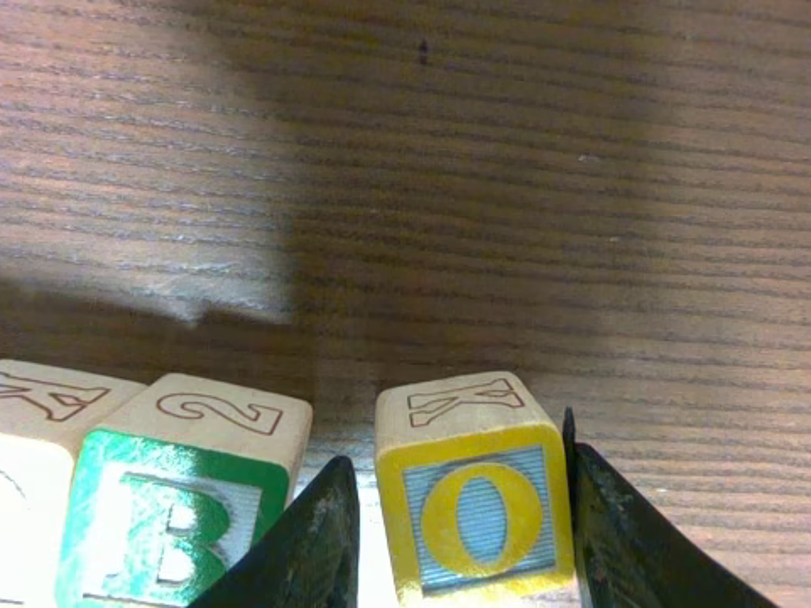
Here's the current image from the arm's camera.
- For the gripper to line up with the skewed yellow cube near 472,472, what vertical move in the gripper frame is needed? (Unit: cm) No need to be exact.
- 1 cm up
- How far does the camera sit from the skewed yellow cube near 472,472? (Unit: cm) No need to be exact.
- 9 cm
